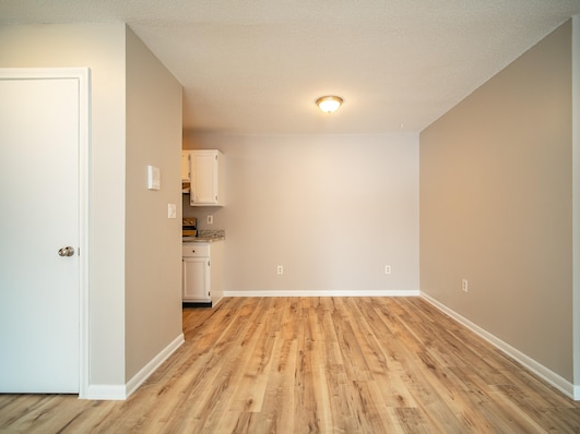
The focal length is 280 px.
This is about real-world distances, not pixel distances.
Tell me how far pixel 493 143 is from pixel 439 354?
193 centimetres

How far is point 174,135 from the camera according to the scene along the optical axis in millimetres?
2560

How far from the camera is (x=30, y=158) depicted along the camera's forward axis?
1.96 metres

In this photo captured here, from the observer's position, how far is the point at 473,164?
2.77 metres

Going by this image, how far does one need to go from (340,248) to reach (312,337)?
5.83 feet

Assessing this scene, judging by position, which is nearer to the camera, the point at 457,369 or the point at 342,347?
the point at 457,369

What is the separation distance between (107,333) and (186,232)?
2367 millimetres

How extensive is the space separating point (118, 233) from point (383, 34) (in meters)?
2.23

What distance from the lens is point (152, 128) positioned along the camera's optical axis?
2225 millimetres

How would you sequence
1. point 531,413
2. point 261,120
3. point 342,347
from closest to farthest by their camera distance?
point 531,413
point 342,347
point 261,120

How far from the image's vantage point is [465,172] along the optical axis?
2.91 metres

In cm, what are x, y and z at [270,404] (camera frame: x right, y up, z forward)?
(-11, -115, 175)

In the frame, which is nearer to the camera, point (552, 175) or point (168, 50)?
point (552, 175)

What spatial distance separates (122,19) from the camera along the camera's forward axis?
74.8 inches

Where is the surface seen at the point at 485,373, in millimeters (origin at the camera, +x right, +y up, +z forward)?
(1445, -1154, 1995)

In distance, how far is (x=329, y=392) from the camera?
185 cm

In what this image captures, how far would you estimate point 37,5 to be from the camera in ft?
5.97

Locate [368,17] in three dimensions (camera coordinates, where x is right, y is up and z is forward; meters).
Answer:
(0.51, 1.27, 1.77)

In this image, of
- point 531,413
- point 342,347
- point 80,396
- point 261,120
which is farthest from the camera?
point 261,120

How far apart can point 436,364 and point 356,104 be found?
265 cm

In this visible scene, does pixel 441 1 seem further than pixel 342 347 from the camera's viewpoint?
No

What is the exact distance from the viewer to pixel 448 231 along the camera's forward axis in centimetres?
329

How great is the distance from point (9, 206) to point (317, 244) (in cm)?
327
